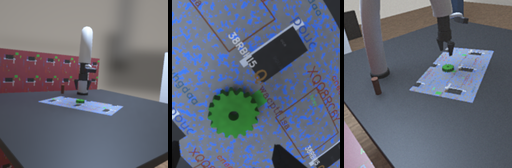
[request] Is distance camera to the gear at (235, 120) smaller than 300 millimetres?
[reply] yes
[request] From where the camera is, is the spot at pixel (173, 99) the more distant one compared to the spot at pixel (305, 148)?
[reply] no
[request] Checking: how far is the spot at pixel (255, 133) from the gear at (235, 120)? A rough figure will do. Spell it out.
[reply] thirty-nine millimetres
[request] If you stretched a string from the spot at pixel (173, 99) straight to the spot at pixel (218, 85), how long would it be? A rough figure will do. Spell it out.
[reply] fifty-four millimetres
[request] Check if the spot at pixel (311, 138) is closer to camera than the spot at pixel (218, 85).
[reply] no
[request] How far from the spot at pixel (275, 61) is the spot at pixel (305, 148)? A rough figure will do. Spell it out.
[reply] one hundred twenty-six millimetres
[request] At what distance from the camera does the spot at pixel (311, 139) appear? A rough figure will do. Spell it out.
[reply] two hundred thirty-one millimetres
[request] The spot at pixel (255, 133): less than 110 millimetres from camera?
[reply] no
